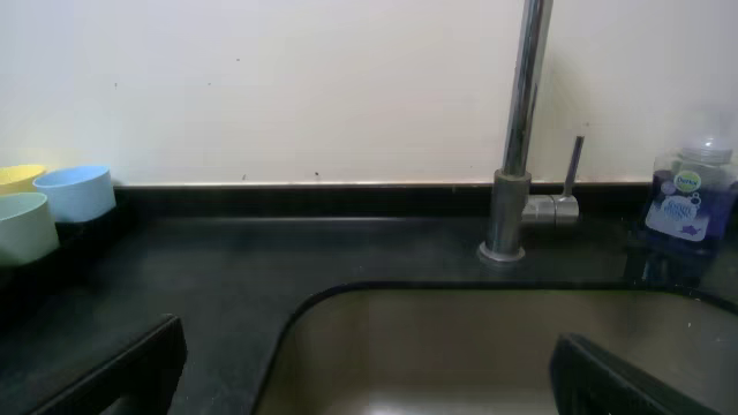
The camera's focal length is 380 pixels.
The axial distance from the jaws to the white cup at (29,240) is twenty-four centimetres.
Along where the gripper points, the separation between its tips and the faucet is twenty-nine centimetres.
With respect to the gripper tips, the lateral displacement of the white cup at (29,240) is thirty-four centimetres left.
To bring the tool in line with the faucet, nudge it right.
